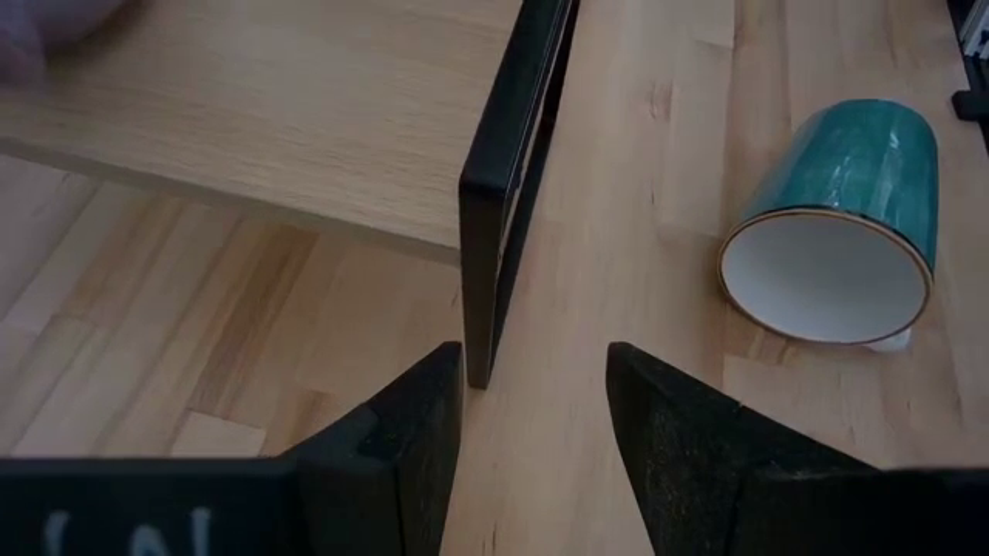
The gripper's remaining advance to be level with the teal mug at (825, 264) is 5.7 in.
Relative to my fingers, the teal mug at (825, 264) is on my right.
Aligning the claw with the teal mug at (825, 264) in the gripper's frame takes 6.1 in to the right and 0.9 in down.
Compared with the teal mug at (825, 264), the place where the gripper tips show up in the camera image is lower.
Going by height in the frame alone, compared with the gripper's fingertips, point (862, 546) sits lower.
